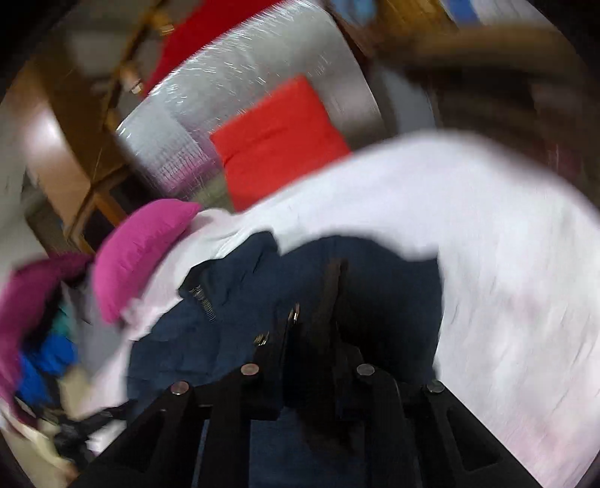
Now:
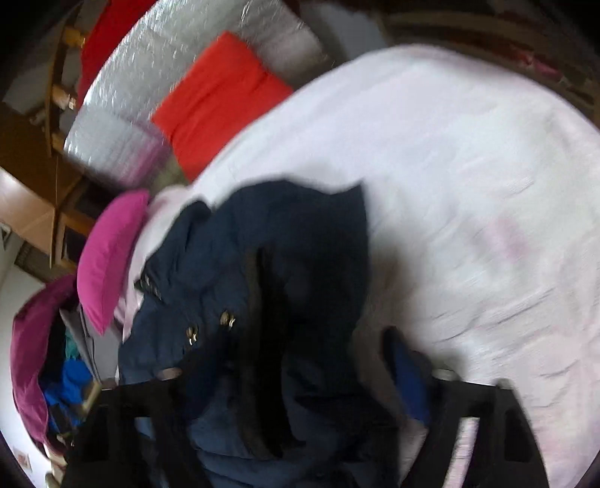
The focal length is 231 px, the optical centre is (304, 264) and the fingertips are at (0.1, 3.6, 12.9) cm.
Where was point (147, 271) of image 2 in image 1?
[200, 280]
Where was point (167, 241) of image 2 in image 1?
[231, 258]
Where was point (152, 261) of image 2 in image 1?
[210, 273]
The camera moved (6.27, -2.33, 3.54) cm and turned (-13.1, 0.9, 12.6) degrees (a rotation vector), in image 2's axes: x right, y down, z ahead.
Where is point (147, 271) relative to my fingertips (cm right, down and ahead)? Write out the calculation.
In image 1: (200, 280)
Lens distortion: too large to triangulate
Estimated depth ≈ 25.1 cm
Right of the camera ≈ -20.5 cm
Down from the camera ≈ 0.9 cm
From the fingertips = (right, down, depth) - fingertips = (-20.5, 0.9, 25.1) - (0.1, 3.6, 12.9) = (-20.6, -2.7, 12.2) cm
Between the fingers? no
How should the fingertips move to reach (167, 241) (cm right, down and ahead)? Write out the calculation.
In image 1: (231, 258)
Lens distortion: too large to triangulate
Estimated depth ≈ 24.7 cm
Right of the camera ≈ -16.8 cm
Down from the camera ≈ -2.8 cm
From the fingertips = (right, down, depth) - fingertips = (-16.8, -2.8, 24.7) - (0.1, 3.6, 12.9) = (-16.9, -6.4, 11.8) cm
Between the fingers? no
